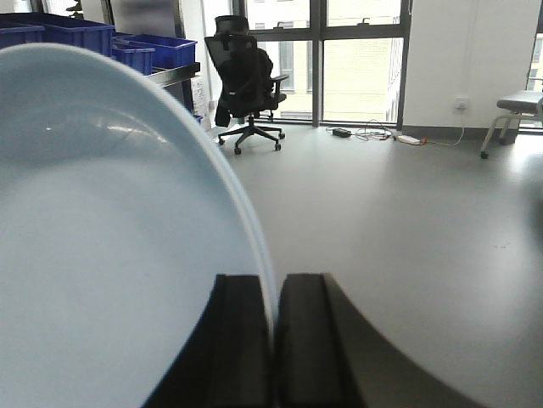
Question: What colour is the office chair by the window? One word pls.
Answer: Black

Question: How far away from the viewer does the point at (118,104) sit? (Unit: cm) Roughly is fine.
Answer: 15

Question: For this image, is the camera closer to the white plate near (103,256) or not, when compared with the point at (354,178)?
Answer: Yep.

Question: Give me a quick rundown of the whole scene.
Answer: A large, pale rounded object fills the left foreground, with dark gripper fingers at the bottom. Behind it is a mostly open grey floor with an office chair near tall windows, plastic bins on a rack at the left, and some cables along the far wall.

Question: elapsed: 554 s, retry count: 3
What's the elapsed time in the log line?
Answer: 554 s

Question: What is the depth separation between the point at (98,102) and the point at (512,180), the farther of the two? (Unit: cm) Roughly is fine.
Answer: 262

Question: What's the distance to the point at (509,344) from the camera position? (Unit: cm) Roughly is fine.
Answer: 145

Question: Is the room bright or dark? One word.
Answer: Bright

